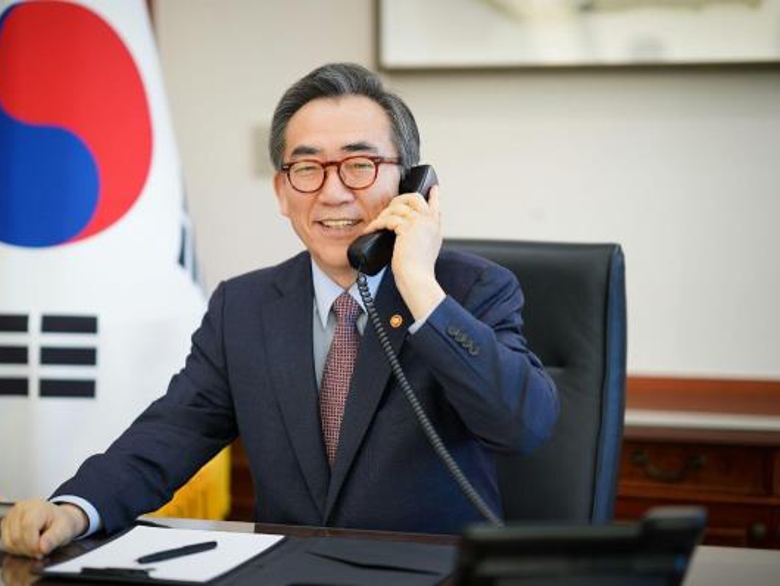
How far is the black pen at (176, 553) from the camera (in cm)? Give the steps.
Edges: (136, 561), (217, 543)
Actual span across the line of sight ≈ 8.1 cm
Apparent span = √((217 - 136)² + (561 - 543)²) = 83 px
Focal length ≈ 2480 px
Depth = focal length · actual span / apparent span = 2480 · 8.1 / 83 = 242.0 cm
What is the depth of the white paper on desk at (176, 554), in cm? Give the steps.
Edges: (41, 573), (283, 536)
Actual span across the line of sight ≈ 23.9 cm
Apparent span = √((283 - 41)² + (573 - 536)²) = 245 px
Depth = focal length · actual span / apparent span = 2480 · 23.9 / 245 = 241.9 cm
